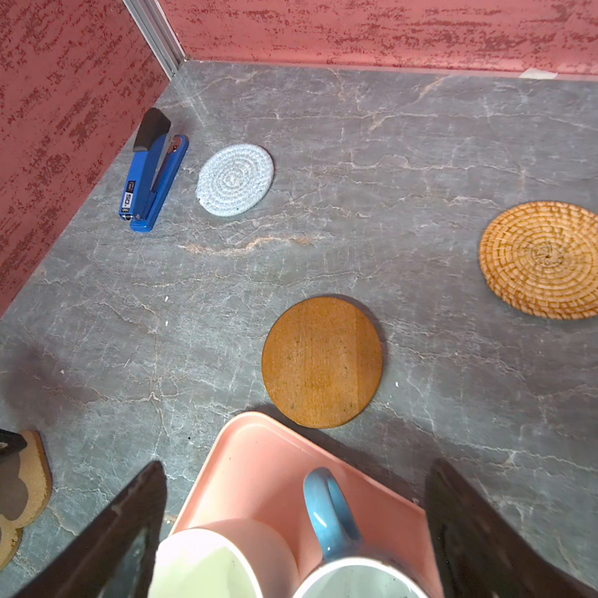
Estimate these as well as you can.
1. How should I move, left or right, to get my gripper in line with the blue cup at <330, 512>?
right
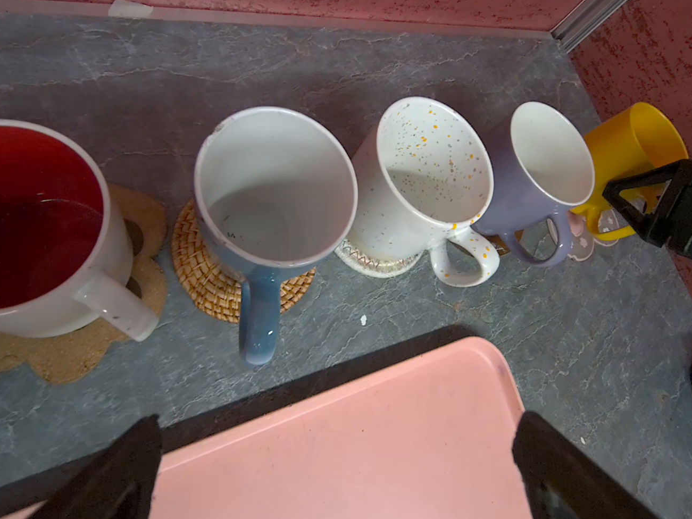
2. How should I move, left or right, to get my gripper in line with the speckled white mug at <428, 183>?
right
